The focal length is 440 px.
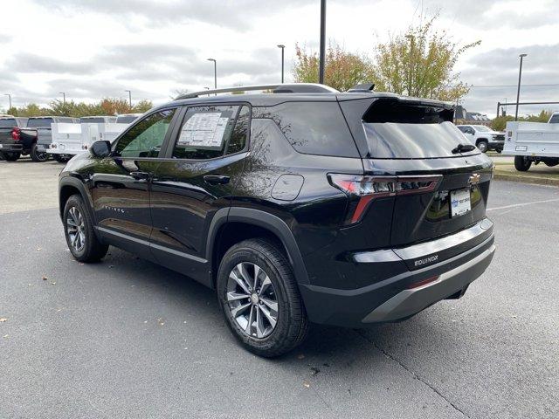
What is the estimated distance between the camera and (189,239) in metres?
3.45

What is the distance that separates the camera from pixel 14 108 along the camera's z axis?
235 feet

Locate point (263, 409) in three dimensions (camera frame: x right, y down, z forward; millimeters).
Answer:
(-91, 1133, 2461)

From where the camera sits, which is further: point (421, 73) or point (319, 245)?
point (421, 73)

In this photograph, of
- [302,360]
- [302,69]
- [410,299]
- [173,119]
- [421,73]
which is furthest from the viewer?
[302,69]

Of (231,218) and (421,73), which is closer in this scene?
(231,218)

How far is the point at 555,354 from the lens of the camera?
9.95ft

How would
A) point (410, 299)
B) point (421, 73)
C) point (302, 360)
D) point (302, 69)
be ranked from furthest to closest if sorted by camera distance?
point (302, 69) > point (421, 73) > point (302, 360) > point (410, 299)

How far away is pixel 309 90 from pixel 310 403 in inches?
80.9

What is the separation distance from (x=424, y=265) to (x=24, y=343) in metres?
2.84

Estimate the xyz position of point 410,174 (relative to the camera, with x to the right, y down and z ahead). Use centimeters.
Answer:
(74, -20, 248)

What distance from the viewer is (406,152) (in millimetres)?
2617

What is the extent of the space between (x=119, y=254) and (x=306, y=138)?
3514 mm

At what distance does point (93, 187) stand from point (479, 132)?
27.9m

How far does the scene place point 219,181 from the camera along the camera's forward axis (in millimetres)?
3115

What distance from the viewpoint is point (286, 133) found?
9.43 ft

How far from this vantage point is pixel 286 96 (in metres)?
2.97

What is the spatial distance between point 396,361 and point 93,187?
11.2 ft

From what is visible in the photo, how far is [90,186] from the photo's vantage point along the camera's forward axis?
4.60 m

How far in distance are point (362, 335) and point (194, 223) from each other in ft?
5.12

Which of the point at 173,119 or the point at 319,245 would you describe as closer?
the point at 319,245

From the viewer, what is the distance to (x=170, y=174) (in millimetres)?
3547

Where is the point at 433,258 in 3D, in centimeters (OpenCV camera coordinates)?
(93, 30, 263)
